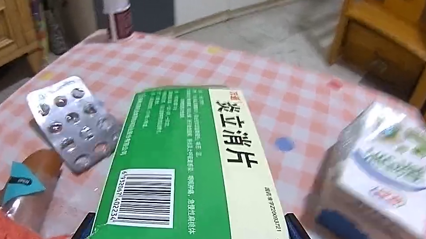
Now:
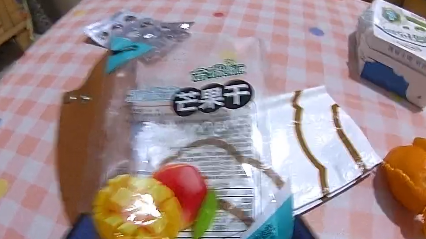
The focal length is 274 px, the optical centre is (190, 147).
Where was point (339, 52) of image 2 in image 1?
[301, 179]
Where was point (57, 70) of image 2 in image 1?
[1, 150]
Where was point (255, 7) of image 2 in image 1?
hidden
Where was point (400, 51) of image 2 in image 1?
[370, 208]
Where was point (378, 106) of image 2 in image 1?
out of view
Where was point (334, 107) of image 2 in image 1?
out of view
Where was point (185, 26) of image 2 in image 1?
hidden
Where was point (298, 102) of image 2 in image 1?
out of view
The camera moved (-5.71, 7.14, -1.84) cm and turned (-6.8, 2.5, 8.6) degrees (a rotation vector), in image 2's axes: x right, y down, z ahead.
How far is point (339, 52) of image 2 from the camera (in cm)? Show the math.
Match in image 1: (301, 179)
Lens distortion: too large to triangulate
Depth by eye ≈ 19.8 cm
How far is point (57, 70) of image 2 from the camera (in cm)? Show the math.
Match in image 1: (1, 150)
Lens distortion: too large to triangulate
Depth by eye ≈ 20.7 cm
